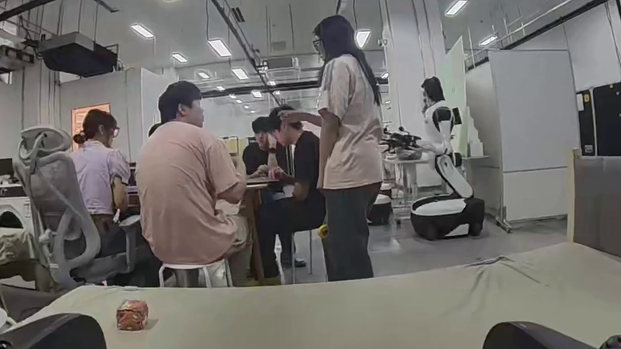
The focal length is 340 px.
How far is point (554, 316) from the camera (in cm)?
62.1
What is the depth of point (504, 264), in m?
1.003
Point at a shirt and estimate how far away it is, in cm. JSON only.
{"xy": [182, 167], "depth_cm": 141.5}
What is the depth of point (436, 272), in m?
1.060
